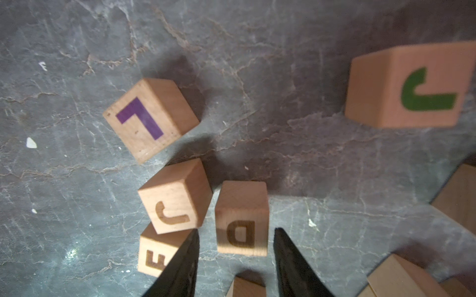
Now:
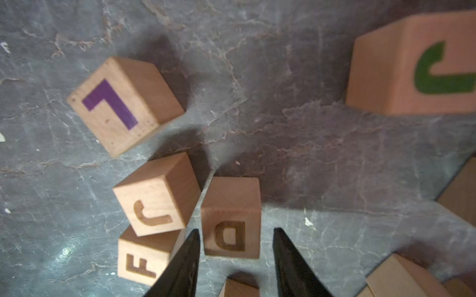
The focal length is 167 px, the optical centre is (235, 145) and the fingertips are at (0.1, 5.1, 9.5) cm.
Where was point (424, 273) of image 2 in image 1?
[422, 273]
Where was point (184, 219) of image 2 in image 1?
[200, 218]
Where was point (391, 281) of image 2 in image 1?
[391, 280]
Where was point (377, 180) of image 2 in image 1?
[375, 184]
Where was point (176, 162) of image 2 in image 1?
[192, 167]
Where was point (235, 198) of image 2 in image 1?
[245, 200]
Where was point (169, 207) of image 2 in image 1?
[187, 207]
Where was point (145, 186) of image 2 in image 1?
[166, 189]
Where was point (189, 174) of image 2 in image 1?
[203, 178]
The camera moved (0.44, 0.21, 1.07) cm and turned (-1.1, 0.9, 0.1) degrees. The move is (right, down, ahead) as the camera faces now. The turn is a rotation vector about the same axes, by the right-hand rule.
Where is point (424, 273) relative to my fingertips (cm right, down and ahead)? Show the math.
In image 1: (422, 273)
Lens distortion: small
Corrected for the turn = (422, 273) rotated by (1.1, -0.9, -0.1) degrees = (414, 266)
Shift in x = 414 - 424 = -10 px
Pixels from centre = 414 - 235 = 179 px
Depth = (focal length * move right - pixels from centre * move ahead) / shift = (167 * 0.44 - 179 * 1.07) / (-10) = (73.48 - 191.53) / (-10) = -118.05 / (-10) = 11.8 cm
Right of the camera ≈ 13.4 cm
Down from the camera ≈ 8.5 cm
From the fingertips = (right, down, depth) - fingertips = (13.4, 8.5, 11.8) - (0.1, 5.1, 9.5) = (13.3, 3.4, 2.3) cm
Between the fingers? no
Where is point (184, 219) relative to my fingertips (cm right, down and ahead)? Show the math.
In image 1: (200, 218)
Lens distortion: small
Corrected for the turn = (200, 218) rotated by (1.1, -0.9, -0.1) degrees = (198, 215)
Shift in x = 198 - 184 = 14 px
Pixels from centre = 198 - 235 = -37 px
Depth = (focal length * move right - pixels from centre * move ahead) / shift = (167 * 0.44 - (-37) * 1.07) / 14 = (73.48 - (-39.59)) / 14 = 113.07 / 14 = 8.1 cm
Right of the camera ≈ -2.4 cm
Down from the camera ≈ 3.3 cm
From the fingertips = (right, down, depth) - fingertips = (-2.4, 3.3, 8.1) - (0.1, 5.1, 9.5) = (-2.5, -1.8, -1.4) cm
Between the fingers? no
